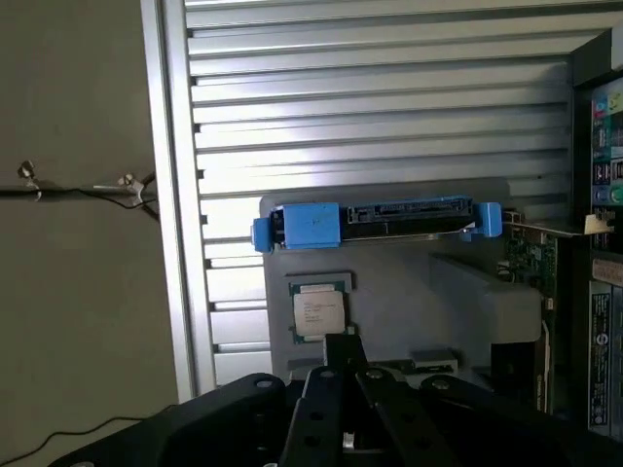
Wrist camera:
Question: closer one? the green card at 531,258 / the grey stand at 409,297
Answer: The green card

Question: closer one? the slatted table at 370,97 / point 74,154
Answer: The slatted table at 370,97

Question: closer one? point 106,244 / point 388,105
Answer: Point 388,105

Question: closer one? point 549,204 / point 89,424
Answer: Point 549,204

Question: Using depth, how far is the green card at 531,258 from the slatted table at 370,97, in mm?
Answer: About 179 millimeters

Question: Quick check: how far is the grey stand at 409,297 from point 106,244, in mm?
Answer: About 1099 millimeters

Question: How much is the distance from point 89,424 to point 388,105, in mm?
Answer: About 1399 millimeters

